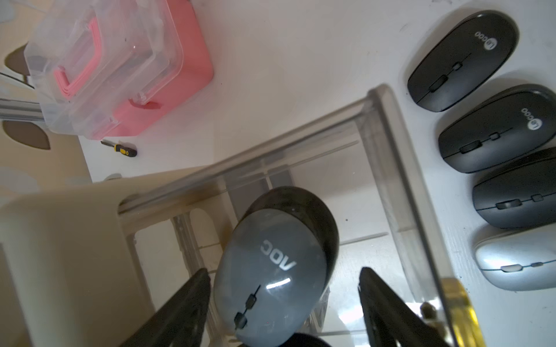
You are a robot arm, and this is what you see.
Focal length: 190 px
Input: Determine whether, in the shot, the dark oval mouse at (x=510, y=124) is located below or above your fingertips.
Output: Above.
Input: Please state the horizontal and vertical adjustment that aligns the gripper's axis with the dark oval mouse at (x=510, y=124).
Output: Right by 21.4 cm; up by 4.3 cm.
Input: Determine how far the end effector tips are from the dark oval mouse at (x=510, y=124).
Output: 24.9 cm.
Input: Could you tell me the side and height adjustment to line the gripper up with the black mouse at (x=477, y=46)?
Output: Right by 18.5 cm; up by 10.5 cm.
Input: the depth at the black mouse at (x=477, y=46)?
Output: 18.4 cm.
